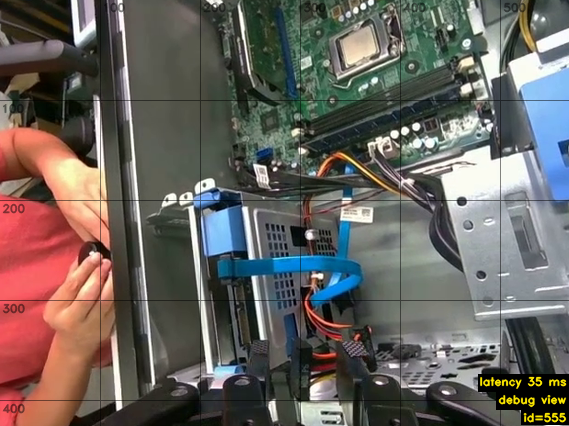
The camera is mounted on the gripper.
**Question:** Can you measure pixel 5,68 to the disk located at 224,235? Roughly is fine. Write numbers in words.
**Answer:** Twenty-two inches

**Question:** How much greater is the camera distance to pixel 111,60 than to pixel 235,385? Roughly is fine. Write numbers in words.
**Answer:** Seven inches

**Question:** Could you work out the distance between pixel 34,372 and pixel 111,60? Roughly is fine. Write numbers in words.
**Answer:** Twenty-four inches

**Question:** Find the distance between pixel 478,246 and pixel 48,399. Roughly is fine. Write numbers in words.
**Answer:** Twenty-six inches

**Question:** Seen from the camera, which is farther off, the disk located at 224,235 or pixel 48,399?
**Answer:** Pixel 48,399

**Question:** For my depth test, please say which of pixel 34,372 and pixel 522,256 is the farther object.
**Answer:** Pixel 34,372

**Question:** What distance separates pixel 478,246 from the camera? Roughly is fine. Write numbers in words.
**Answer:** Six inches

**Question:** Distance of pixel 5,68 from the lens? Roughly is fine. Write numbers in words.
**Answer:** Twenty-two inches

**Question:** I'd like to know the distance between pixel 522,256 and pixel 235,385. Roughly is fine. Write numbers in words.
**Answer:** Four inches

